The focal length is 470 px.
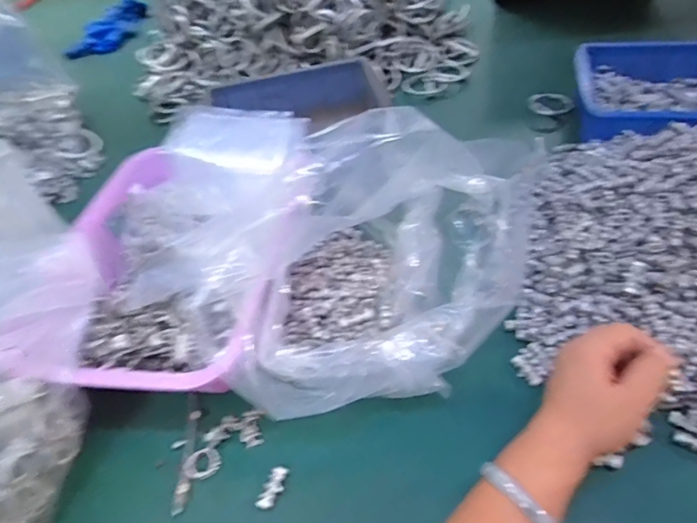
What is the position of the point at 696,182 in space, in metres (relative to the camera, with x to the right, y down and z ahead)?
(0.332, -0.075, 0.423)

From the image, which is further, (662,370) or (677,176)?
(677,176)

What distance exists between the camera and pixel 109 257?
1.708 ft

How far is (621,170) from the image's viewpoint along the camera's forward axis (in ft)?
1.537

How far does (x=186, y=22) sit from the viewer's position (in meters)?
0.822

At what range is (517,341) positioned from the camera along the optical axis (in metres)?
0.437

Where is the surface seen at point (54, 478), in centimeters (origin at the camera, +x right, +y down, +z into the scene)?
(-23.4, 17.4, 40.3)

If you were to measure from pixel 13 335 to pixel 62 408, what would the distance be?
0.069 meters

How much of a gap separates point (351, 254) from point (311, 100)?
288 millimetres

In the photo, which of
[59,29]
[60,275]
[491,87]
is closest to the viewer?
[60,275]

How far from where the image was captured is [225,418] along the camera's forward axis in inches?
16.92

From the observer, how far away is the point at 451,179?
457mm

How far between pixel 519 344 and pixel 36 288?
0.417 meters

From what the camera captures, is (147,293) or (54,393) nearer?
(54,393)

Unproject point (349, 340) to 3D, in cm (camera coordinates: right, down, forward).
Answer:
(0.2, 6.9, 41.5)

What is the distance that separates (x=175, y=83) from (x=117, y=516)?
0.614 m

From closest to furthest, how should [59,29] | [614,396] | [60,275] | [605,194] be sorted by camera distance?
[614,396] → [60,275] → [605,194] → [59,29]

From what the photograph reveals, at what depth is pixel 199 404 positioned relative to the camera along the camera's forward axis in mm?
442

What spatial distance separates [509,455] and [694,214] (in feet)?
0.941

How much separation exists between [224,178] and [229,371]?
253 mm

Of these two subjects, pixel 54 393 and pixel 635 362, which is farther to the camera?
pixel 54 393

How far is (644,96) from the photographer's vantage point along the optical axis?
0.603 meters

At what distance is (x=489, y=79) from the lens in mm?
735
